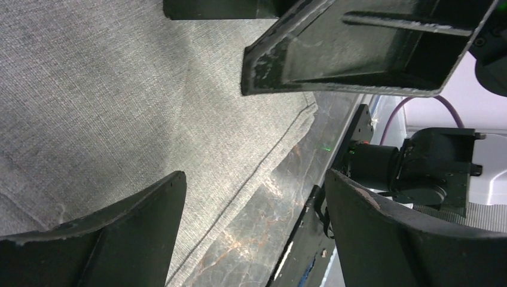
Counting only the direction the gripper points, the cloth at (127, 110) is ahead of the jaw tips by three centimetres.
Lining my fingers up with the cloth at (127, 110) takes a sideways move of seven centimetres to the left.
